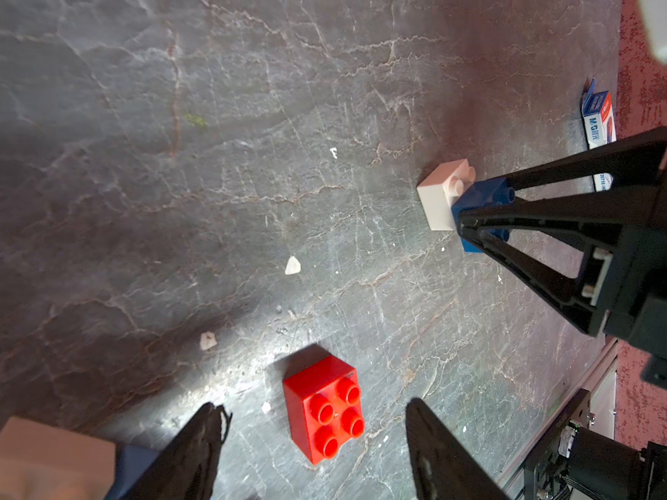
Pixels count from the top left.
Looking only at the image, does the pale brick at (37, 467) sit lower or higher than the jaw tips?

Lower.

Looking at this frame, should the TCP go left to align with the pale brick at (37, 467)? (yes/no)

Yes.

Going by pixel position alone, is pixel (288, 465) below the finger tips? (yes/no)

Yes.

